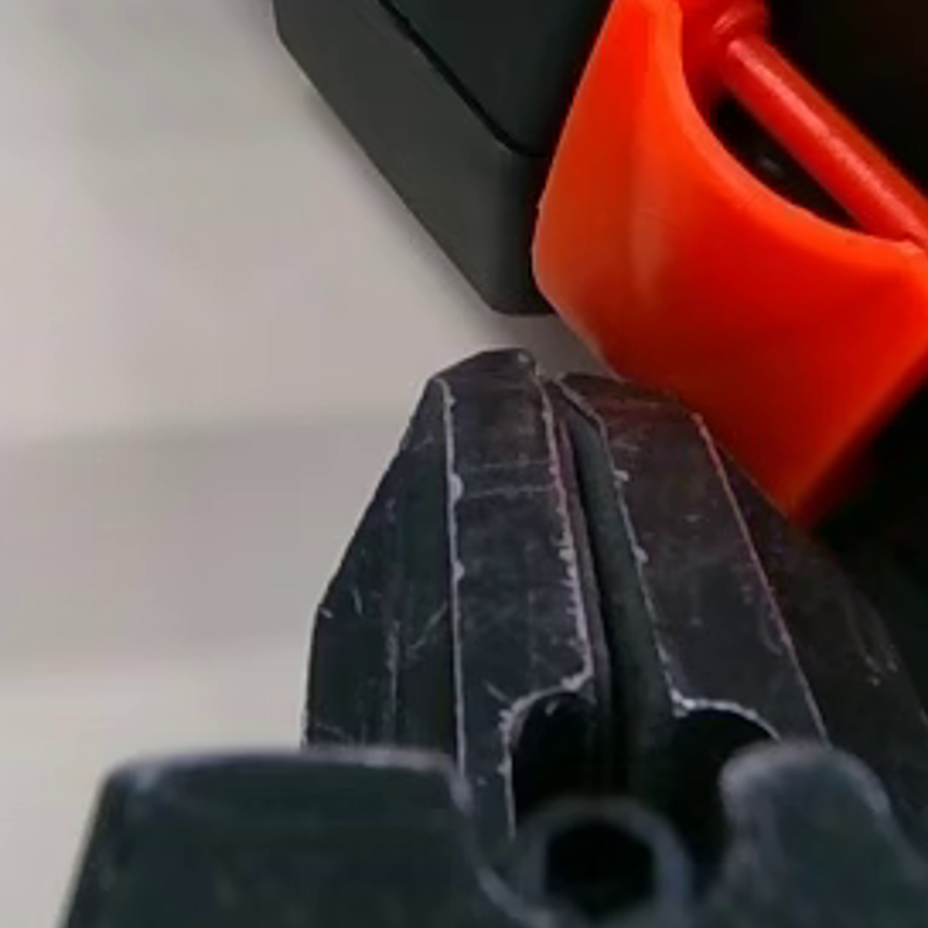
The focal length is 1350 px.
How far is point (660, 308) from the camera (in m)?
0.085
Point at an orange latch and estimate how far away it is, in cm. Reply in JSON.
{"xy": [772, 288], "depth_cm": 7.9}
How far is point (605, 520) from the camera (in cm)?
7.4
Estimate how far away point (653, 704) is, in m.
0.063
